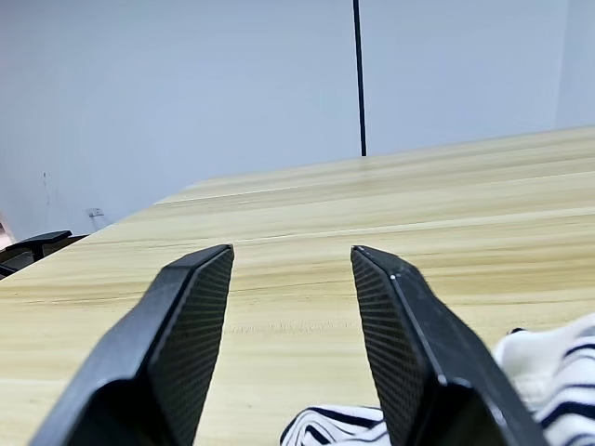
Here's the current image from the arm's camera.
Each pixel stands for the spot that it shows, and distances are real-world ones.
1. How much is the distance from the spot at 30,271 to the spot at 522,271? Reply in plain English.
Between the spot at 30,271 and the spot at 522,271, the distance is 55.3 cm.
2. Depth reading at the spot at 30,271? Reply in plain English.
The spot at 30,271 has a depth from the camera of 37.3 cm.
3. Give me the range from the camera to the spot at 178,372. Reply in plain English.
The camera sees the spot at 178,372 at a depth of 6.1 cm.
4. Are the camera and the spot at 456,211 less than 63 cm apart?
yes
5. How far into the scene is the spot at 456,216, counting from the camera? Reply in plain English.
From the viewpoint of this photo, the spot at 456,216 is 32.4 cm away.
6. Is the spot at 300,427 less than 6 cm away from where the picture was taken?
no
